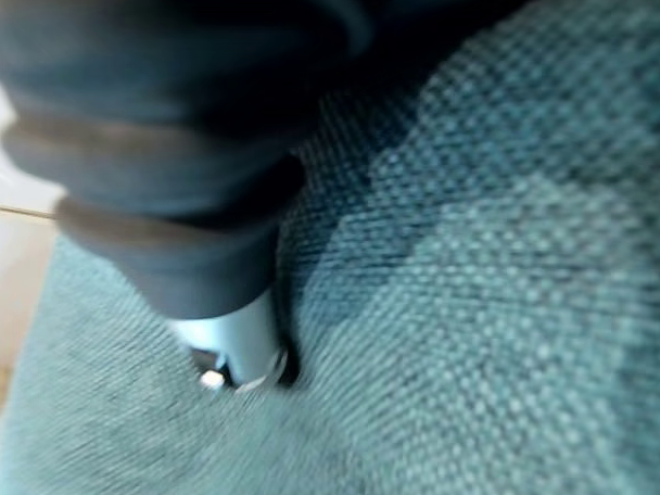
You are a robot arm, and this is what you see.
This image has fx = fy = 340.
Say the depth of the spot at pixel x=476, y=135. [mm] 64 mm
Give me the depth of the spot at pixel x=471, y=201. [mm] 66 mm
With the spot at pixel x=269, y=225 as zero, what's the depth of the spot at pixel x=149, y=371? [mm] 40 mm
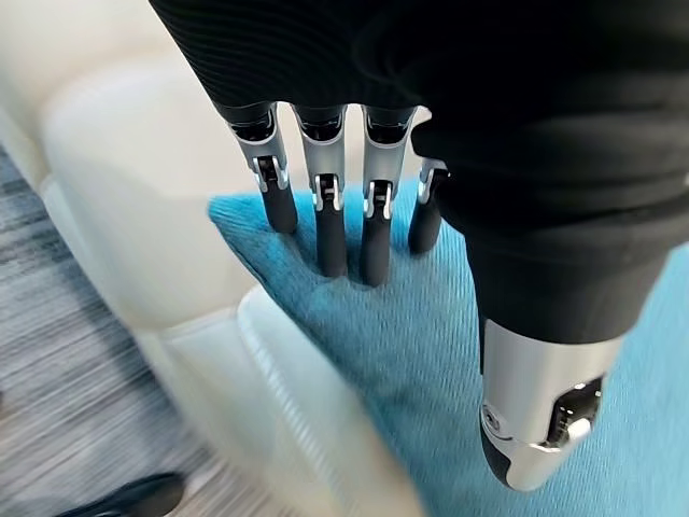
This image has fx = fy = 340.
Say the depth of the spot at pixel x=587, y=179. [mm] 52 mm
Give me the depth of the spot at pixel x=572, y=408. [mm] 69 mm
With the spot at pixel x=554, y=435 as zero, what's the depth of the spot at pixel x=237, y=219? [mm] 90 mm
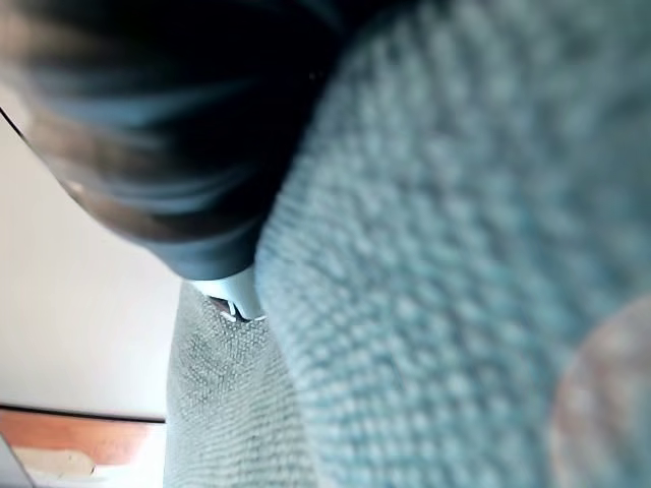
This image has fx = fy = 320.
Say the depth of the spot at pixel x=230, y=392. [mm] 111 mm
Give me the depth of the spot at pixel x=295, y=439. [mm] 85 mm
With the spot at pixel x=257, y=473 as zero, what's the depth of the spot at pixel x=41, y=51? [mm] -50 mm
